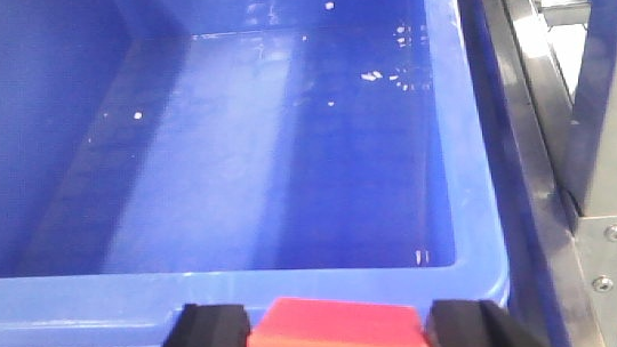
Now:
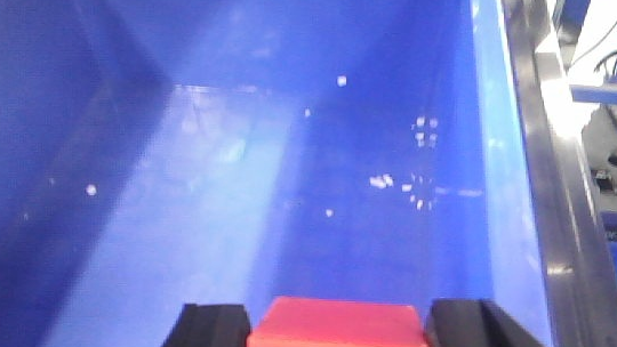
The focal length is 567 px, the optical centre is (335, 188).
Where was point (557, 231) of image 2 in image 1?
[521, 88]
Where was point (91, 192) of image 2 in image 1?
[138, 117]
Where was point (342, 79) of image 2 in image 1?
[329, 4]
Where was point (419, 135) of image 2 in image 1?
[401, 39]
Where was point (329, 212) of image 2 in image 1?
[331, 103]
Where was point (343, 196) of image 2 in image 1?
[341, 91]
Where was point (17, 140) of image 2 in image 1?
[75, 79]
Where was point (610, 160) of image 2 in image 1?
hidden
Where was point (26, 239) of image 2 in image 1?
[93, 154]
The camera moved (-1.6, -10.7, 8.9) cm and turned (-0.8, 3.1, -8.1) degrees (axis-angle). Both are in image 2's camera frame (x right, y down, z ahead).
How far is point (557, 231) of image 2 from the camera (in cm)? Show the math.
In image 1: (521, 88)
Lens distortion: small
Without the rotation = (521, 88) rotated by (0.8, -3.1, 8.1) degrees = (501, 106)
Parallax in y = 106 - 231 = -125 px
Pixels from centre = 106 - 188 = -82 px
Depth = (focal length × move down - pixels from centre × move ahead) / parallax = (567 × (-10.7) - (-82) × 8.9) / (-125) = (-6066.9 - (-729.8)) / (-125) = -5337.1 / (-125) = 42.7 cm
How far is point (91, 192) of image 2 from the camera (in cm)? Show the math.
In image 1: (138, 117)
Lens distortion: small
Without the rotation = (138, 117) rotated by (0.8, -3.1, 8.1) degrees = (115, 78)
Parallax in y = 78 - 192 = -114 px
Pixels from centre = 78 - 188 = -110 px
Depth = (focal length × move down - pixels from centre × move ahead) / parallax = (567 × (-10.7) - (-110) × 8.9) / (-114) = (-6066.9 - (-979)) / (-114) = -5087.9 / (-114) = 44.6 cm
